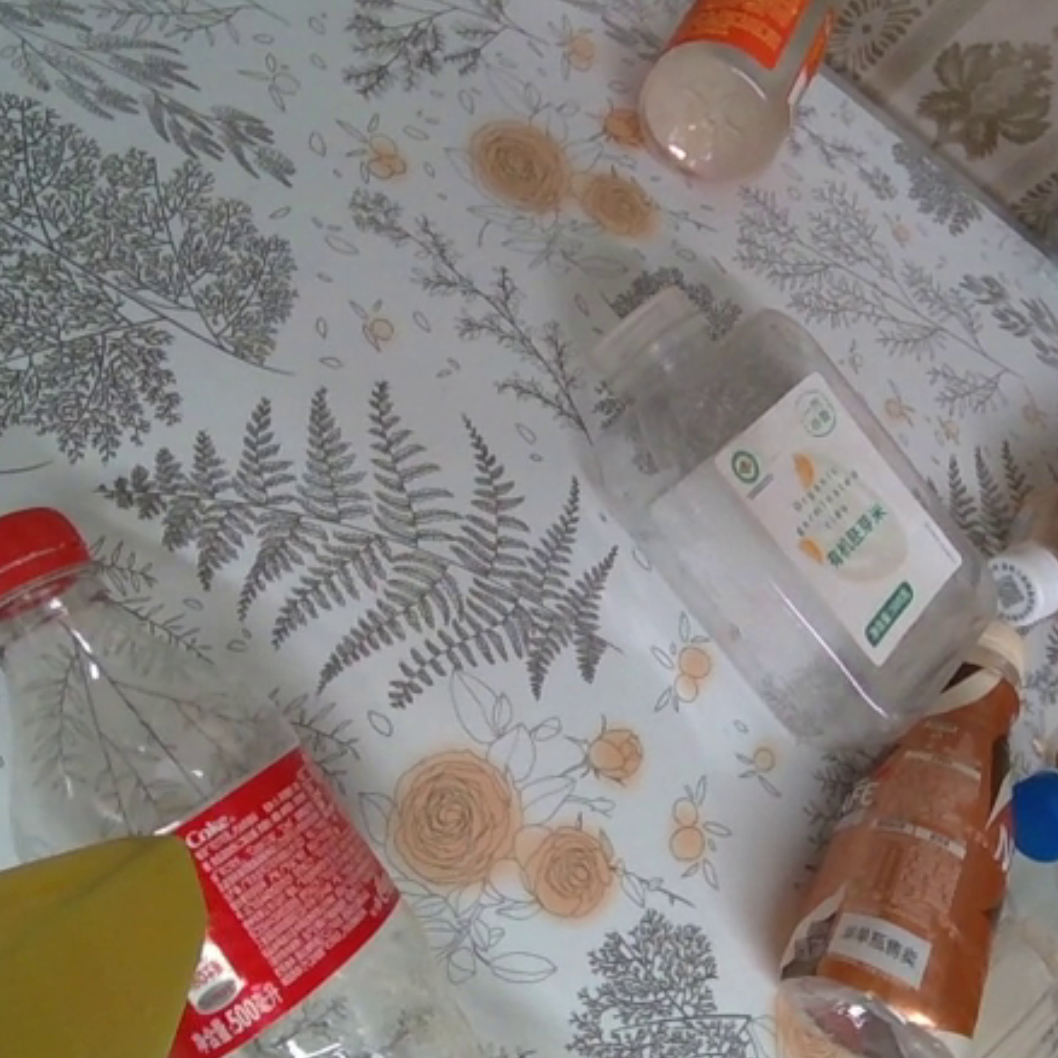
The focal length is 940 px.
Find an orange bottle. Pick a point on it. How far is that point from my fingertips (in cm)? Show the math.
Where the fingertips would meet: pixel (666, 877), depth ≈ 9.4 cm
Orange bottle: pixel (885, 965), depth ≈ 26.7 cm
Ahead = object depth - fingertip depth = 26.7 - 9.4 = 17.3 cm
Right of the fingertips ≈ 6.6 cm
Down from the fingertips ≈ 8.9 cm
Distance = sqrt(ahead^2 + right^2 + down^2) = sqrt(17.3^2 + 6.6^2 + 8.9^2) = 20.5 cm
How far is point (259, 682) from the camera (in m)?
0.268
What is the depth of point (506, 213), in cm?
35.0
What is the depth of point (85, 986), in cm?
7.6
